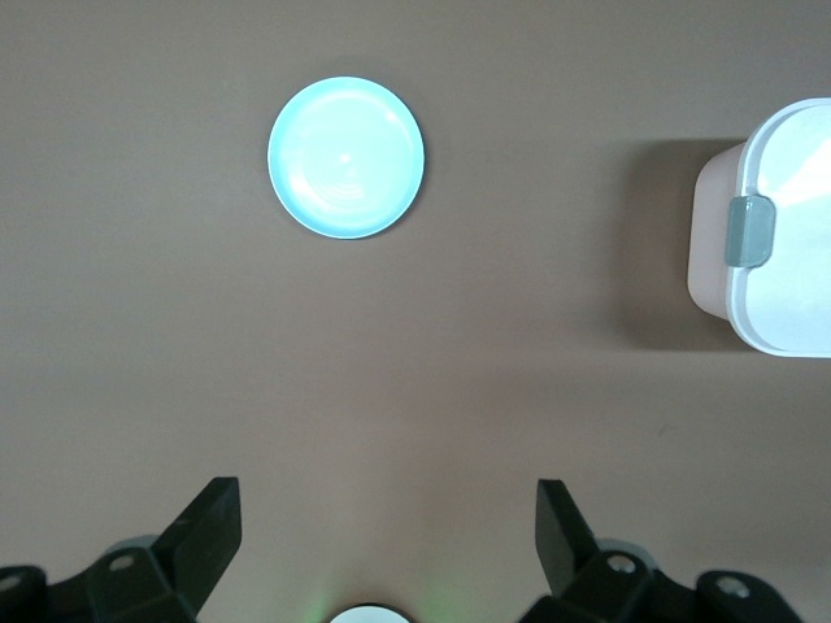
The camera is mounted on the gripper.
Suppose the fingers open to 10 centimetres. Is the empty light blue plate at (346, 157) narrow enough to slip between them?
No.
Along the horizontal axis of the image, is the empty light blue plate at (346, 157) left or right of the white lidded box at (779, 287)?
Left.
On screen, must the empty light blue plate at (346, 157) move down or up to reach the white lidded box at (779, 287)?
Down.
